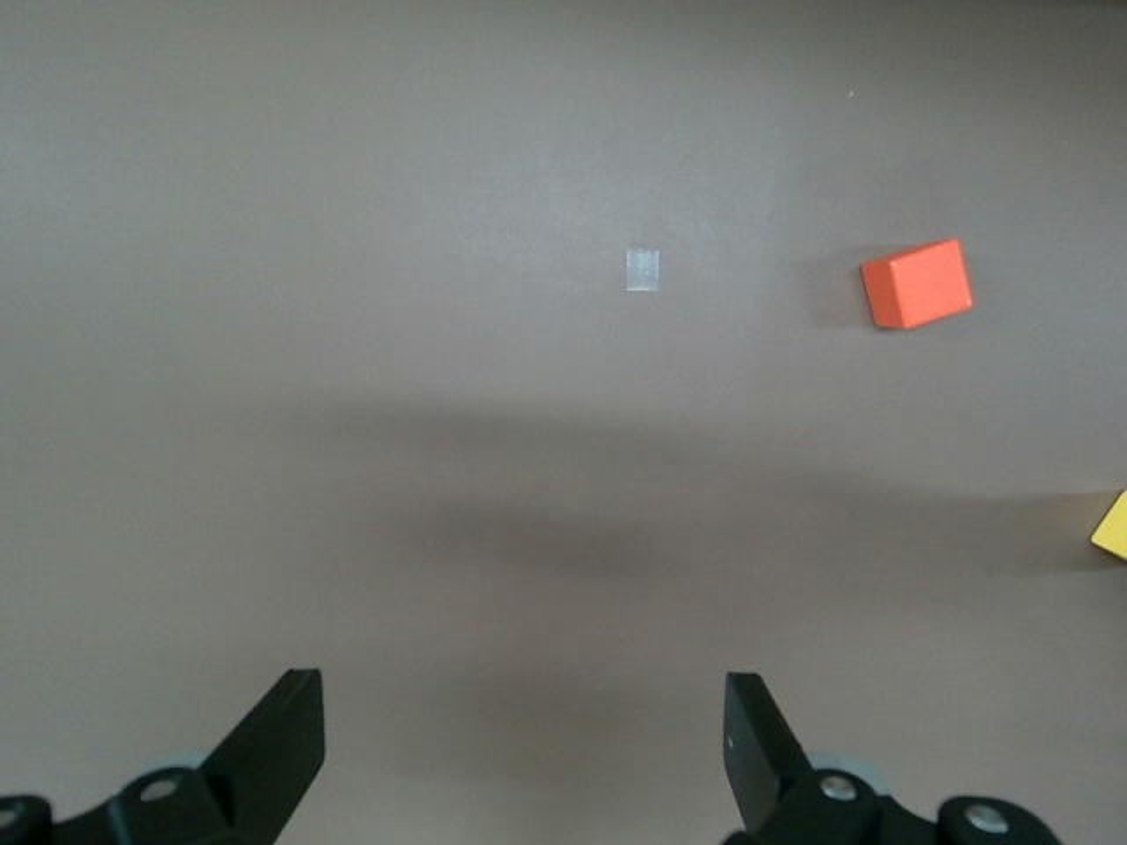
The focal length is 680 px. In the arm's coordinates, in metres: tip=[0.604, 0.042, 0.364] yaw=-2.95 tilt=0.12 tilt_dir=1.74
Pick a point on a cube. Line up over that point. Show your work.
Cube: pixel (918, 286)
Going straight down, the gripper lands at: (556, 413)
Error right in the picture ≈ 0.250 m
Error up in the picture ≈ 0.092 m
Picture right, in the arm's axes = (cos(yaw), sin(yaw)) = (cos(-2.95), sin(-2.95)) = (-0.982, -0.190)
Picture up, in the arm's axes = (-sin(yaw), cos(yaw)) = (0.190, -0.982)
Move = error right × picture right + error up × picture up = 0.250 × (-0.982, -0.190) + 0.092 × (0.190, -0.982) = (-0.228, -0.138) m
Goal = tip + move = (0.604, 0.042) + (-0.228, -0.138) = (0.376, -0.096) m
Distance to move = √((-0.228)² + (-0.138)²) = 0.267 m
Lined up to begin with (within 0.02 m)? 0.267 ≥ 0.02, so no
